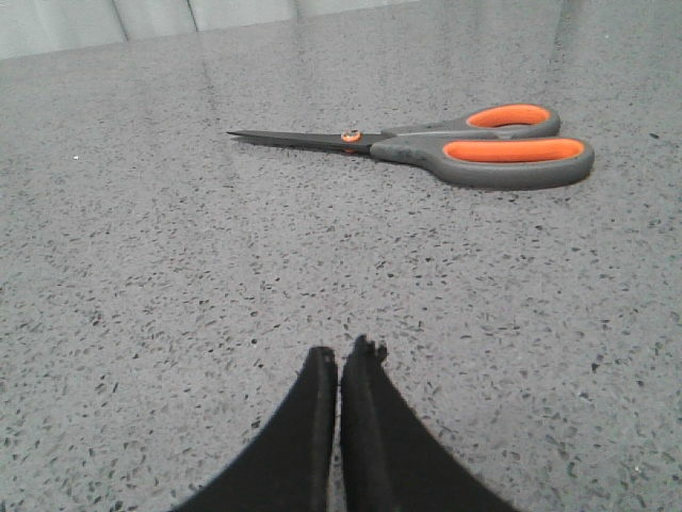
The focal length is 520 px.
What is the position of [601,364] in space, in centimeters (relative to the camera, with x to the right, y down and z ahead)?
(7.9, 3.9, 16.1)

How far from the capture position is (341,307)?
0.192 m

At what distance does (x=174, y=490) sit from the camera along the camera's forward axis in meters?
0.143

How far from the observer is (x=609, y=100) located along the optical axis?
31.3cm

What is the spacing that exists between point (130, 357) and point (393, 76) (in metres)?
0.282

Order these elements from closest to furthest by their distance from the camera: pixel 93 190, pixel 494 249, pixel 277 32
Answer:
pixel 494 249 → pixel 93 190 → pixel 277 32

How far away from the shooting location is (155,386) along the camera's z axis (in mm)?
172

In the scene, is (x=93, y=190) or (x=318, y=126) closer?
(x=93, y=190)

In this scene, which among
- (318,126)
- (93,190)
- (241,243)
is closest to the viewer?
(241,243)

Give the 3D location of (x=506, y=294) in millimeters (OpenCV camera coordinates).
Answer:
(59, 22, 189)

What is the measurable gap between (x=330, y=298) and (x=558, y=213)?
10.7cm

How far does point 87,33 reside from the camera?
0.533m

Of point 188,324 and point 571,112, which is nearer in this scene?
point 188,324

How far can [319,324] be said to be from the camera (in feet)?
0.612

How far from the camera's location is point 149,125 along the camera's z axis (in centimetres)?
35.7

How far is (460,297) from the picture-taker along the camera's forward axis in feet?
0.626

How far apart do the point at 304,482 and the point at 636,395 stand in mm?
124

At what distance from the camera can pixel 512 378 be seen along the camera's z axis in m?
0.160

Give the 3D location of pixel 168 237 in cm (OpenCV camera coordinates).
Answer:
(-7.9, 0.1, 24.2)

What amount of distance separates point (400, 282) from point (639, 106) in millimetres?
201

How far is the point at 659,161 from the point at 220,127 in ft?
0.818

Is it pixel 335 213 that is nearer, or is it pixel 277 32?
pixel 335 213

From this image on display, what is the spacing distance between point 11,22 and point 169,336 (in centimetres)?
48.4
